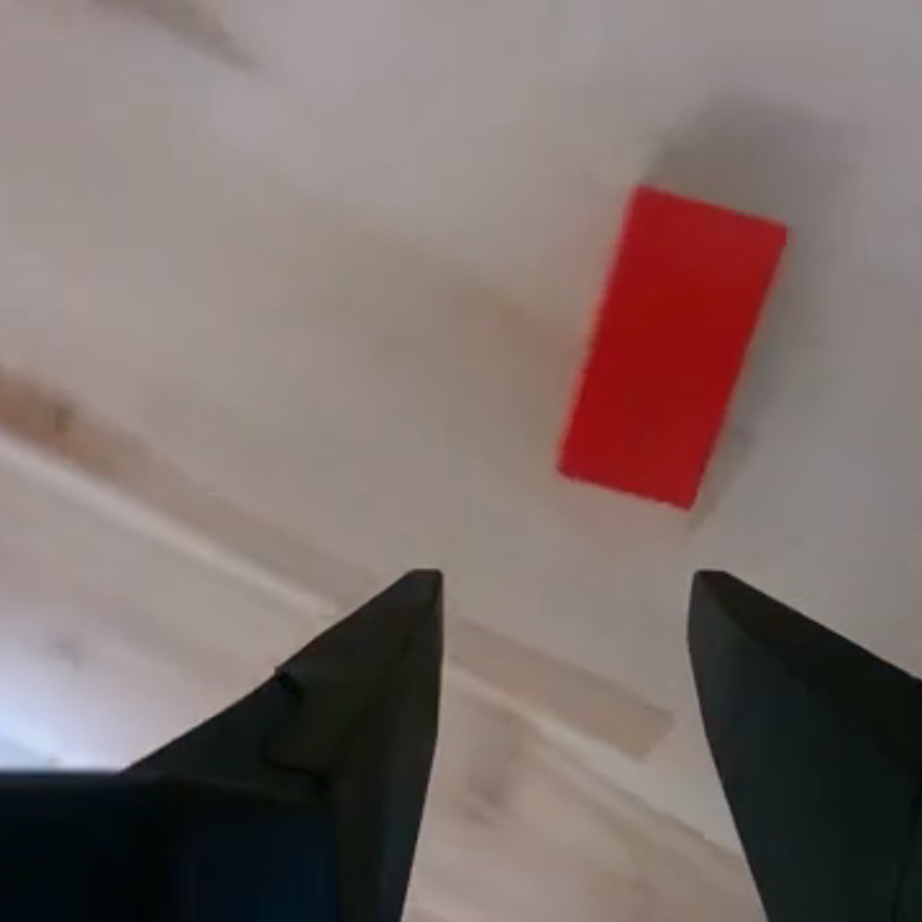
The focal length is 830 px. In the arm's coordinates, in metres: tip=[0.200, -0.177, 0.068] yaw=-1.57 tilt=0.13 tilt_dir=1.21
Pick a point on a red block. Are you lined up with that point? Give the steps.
Red block: at (695, 259)
Where the gripper would land: (593, 466)
Error right in the picture: about 0.018 m
Error up in the picture: about 0.041 m
Picture right, in the arm's axes = (cos(yaw), sin(yaw)) = (cos(-1.57), sin(-1.57)) = (0.001, -1.000)
Picture up, in the arm's axes = (-sin(yaw), cos(yaw)) = (1.000, 0.001)
Move = error right * picture right + error up * picture up = 0.018 * (0.001, -1.000) + 0.041 * (1.000, 0.001) = (0.041, -0.018) m
Goal = tip + move = (0.200, -0.177) + (0.041, -0.018) = (0.241, -0.195) m
Distance to move = sqrt(0.041^2 + (-0.018)^2) = 0.045 m
Lined up (within 0.02 m)? 0.045 >= 0.02, so no
